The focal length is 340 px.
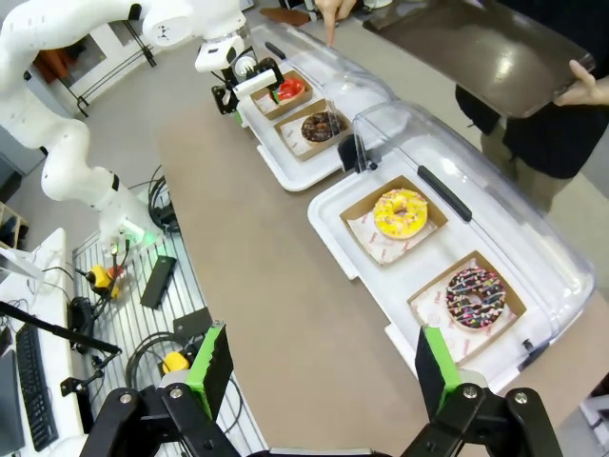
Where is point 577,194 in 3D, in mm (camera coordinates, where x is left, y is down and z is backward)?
(-1378, -207, -1360)

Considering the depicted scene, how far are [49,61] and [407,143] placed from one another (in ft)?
13.085

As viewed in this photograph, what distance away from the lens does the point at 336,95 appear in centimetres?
56.4

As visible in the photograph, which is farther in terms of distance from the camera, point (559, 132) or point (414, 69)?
point (414, 69)

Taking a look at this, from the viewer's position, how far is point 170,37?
1.682 ft

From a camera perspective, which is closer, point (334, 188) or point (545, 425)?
point (545, 425)

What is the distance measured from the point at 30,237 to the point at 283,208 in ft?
10.233

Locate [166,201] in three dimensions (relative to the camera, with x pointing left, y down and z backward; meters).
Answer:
(0.428, -0.105, -1.004)

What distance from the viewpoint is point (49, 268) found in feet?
3.122

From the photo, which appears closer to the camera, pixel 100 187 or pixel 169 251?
pixel 100 187

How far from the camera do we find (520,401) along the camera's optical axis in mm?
85

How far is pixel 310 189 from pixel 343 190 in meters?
0.082

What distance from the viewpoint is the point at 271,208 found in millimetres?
702

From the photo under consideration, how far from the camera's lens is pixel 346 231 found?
60.8 centimetres

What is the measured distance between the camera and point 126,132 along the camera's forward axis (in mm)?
2677

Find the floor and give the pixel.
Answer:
(205, 81)

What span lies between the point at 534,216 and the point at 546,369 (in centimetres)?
24.3

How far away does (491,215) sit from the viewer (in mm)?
378
